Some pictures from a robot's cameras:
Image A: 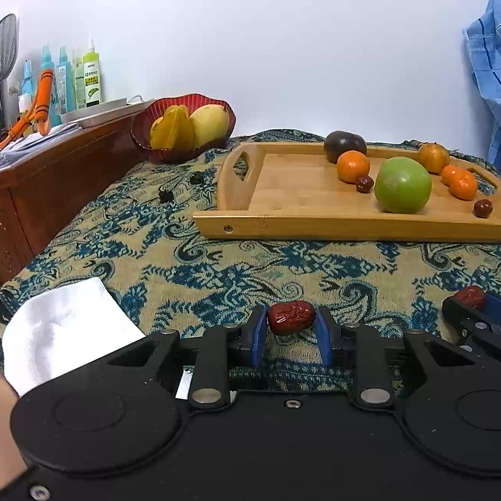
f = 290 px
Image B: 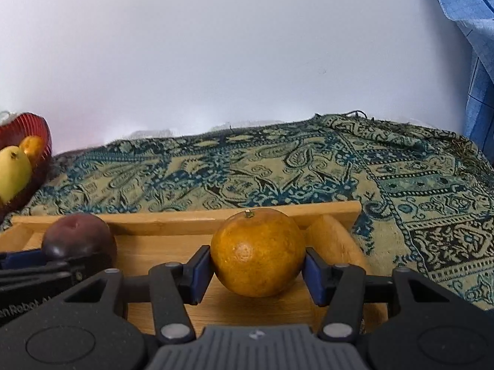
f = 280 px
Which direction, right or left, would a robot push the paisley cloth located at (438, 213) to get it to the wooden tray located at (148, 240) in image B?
left

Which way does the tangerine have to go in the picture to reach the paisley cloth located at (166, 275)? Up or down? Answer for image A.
down

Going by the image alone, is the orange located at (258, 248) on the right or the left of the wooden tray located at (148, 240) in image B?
right

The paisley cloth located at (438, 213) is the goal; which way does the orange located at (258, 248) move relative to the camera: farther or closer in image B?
farther

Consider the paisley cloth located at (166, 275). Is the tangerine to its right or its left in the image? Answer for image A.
right

